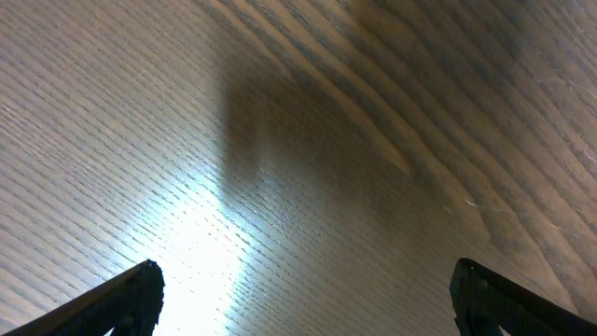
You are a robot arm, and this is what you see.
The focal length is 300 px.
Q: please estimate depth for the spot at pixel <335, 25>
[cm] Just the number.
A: 14.6
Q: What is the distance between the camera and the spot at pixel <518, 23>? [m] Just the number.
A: 0.151
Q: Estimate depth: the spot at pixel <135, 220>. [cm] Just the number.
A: 15.6
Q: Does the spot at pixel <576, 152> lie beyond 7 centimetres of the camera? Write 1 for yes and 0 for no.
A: 1
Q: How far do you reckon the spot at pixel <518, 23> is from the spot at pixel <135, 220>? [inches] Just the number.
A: 8.6
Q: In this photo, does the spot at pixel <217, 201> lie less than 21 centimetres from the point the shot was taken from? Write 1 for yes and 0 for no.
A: 1
